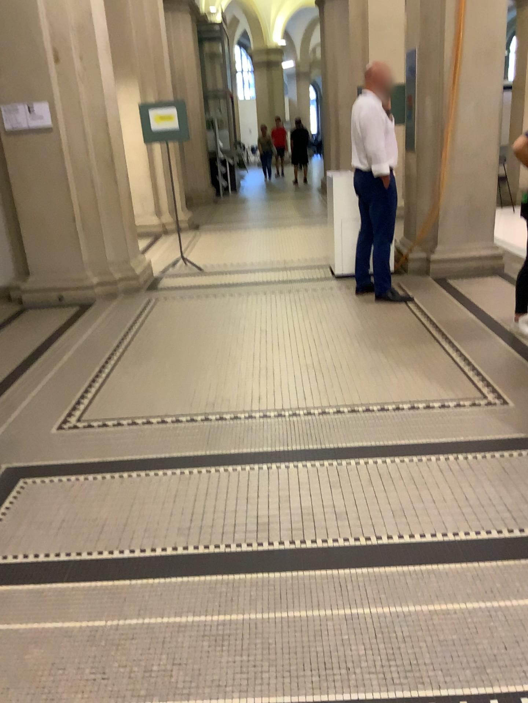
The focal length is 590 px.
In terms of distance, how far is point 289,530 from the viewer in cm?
219

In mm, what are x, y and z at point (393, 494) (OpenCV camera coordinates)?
(523, 604, 2348)

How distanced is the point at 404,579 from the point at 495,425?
1.16m

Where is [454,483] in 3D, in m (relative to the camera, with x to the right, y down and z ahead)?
(0.78, 0.57, 2.39)

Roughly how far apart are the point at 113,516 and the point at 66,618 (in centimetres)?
51

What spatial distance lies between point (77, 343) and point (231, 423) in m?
1.82

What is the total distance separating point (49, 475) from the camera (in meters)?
2.66

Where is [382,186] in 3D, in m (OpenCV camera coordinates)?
(0.98, -1.29, 4.80)

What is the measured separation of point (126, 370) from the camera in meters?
3.76

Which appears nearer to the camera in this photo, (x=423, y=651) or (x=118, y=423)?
(x=423, y=651)

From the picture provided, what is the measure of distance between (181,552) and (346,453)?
902mm

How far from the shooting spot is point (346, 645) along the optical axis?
5.57 feet

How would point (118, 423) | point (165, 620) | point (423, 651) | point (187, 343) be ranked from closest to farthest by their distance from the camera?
point (423, 651)
point (165, 620)
point (118, 423)
point (187, 343)

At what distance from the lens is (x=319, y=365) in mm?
3615

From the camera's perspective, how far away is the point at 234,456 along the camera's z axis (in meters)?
2.71

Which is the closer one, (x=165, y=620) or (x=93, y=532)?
(x=165, y=620)

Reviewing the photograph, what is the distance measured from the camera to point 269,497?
2391 millimetres

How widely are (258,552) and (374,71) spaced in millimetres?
3998

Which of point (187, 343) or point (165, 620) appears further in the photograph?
point (187, 343)

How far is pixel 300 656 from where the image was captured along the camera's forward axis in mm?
1671

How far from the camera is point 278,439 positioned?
112 inches

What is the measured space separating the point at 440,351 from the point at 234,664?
250cm

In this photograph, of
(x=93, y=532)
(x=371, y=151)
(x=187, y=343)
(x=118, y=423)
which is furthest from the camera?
(x=371, y=151)
